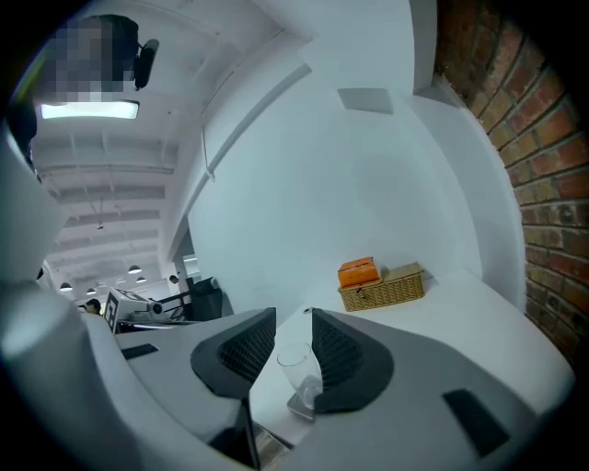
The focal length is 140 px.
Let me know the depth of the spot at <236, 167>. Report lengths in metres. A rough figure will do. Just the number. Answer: 0.99
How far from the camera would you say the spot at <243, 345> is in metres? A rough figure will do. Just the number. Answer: 0.07
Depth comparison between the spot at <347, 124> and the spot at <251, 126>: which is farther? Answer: spot at <251, 126>
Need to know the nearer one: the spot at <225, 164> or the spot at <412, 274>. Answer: spot at <412, 274>
